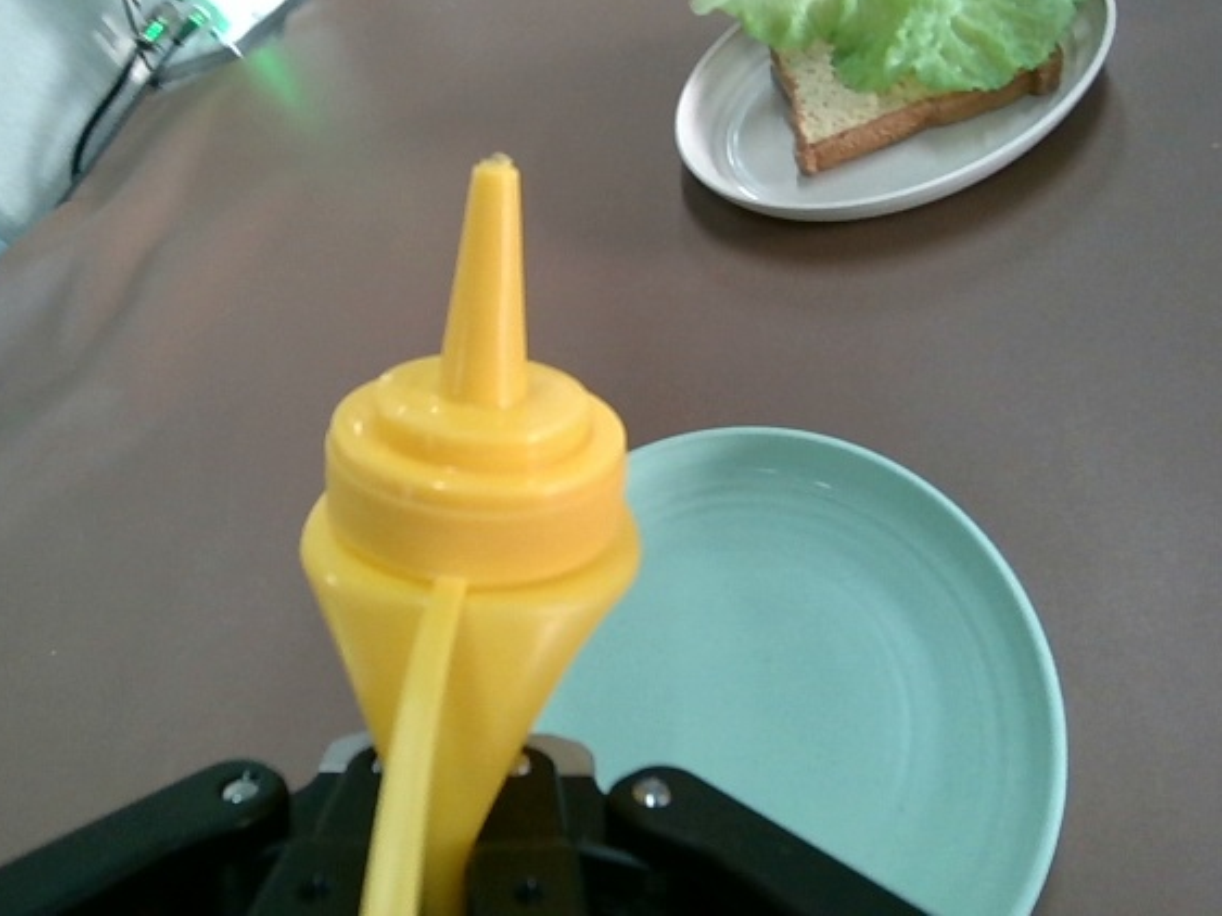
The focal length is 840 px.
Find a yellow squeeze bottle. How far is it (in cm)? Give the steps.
Location: (472, 537)
Opposite edges: (302, 557), (629, 517)
Size in pixels = sqrt((629 - 302)^2 + (557 - 517)^2) = 329 px
Real size: about 4.2 cm
Depth = focal length * real size / size in pixels = 840 * 4.2 / 329 = 10.7 cm
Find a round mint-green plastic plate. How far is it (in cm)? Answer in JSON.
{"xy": [823, 645], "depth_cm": 27.8}
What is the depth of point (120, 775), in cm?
39.0
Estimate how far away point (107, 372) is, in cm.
63.4
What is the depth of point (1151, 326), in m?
0.295
